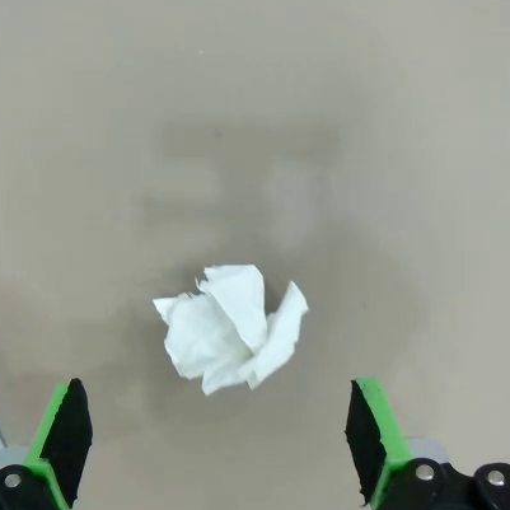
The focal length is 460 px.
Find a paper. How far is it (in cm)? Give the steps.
Pixel: (223, 342)
Opposite edges: (173, 362), (297, 286)
Size in pixels = √((297 − 173)² + (362 − 286)²) = 145 px
True size ≈ 6.1 cm
Distance from the camera = focal length × true size ÷ size in pixels = 460 × 6.1 ÷ 145 = 19.4 cm
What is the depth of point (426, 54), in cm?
18.8
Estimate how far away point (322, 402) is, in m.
0.215
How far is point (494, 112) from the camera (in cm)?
19.1
